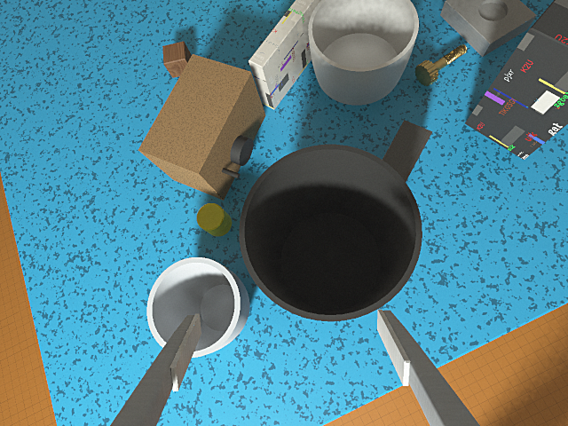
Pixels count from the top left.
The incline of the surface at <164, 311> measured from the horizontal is 87 deg.
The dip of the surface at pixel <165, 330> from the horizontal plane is 88 deg.
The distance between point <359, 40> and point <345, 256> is 0.244m.
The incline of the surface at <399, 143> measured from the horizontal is 0 deg.
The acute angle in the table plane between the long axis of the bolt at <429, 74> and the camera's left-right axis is 33 deg.
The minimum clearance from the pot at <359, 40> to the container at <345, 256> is 0.113m.
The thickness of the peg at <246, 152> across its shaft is 0.029m.
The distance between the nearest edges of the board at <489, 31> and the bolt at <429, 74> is 0.017m.
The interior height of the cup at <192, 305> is 0.073m.
